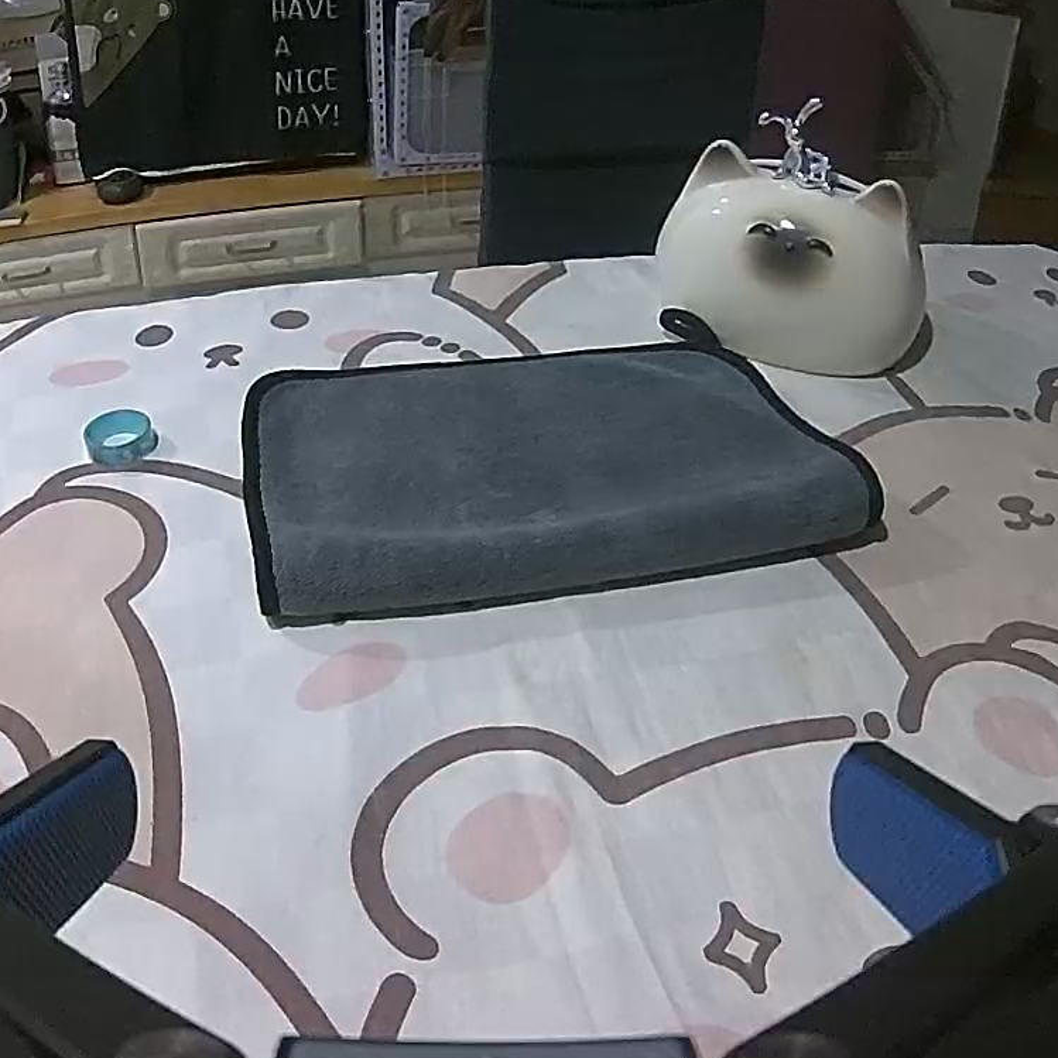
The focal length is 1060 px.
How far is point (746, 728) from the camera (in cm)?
41.5
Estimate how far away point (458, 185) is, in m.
2.19
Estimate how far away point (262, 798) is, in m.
0.38
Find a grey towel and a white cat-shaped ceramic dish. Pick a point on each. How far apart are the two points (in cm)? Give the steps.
Grey towel: at (466, 485), depth ≈ 51.2 cm
White cat-shaped ceramic dish: at (811, 281), depth ≈ 59.5 cm
Difference in the image plane ≈ 23.7 cm
Depth difference = 59.5 - 51.2 = 8.3 cm
Distance = sqrt(difference in the image plane^2 + depth difference^2) = sqrt(23.7^2 + 8.3^2) = 25.1 cm
